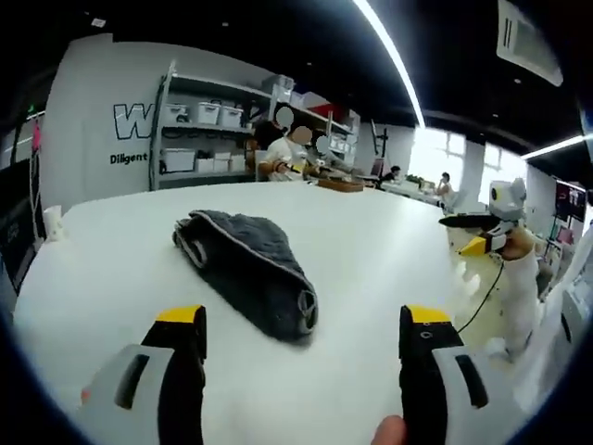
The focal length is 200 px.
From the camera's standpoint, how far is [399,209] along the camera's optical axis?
1.12m

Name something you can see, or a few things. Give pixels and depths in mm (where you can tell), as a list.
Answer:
- white table (111, 268)
- paper cup (52, 222)
- dark grey towel (246, 268): 271 mm

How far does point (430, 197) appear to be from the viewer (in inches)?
110.29

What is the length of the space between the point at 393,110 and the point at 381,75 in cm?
194.8

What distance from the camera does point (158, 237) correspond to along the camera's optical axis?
0.37 metres

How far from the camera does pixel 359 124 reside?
557.5 cm

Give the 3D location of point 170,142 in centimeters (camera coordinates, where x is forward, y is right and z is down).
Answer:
(201.0, -170.2, -105.8)

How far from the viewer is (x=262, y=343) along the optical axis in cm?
18.6

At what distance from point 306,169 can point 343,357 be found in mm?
1827

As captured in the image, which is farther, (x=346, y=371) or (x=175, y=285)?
(x=175, y=285)

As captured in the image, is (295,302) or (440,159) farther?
(440,159)

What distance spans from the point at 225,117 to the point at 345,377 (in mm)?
2478

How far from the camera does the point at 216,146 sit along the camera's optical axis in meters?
2.62

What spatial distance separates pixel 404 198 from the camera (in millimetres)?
1704

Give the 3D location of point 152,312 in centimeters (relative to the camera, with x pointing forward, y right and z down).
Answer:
(17.9, -19.1, 11.6)

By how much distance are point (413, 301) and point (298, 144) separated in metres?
1.75

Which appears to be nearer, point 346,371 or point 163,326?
point 163,326

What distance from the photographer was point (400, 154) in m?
5.16
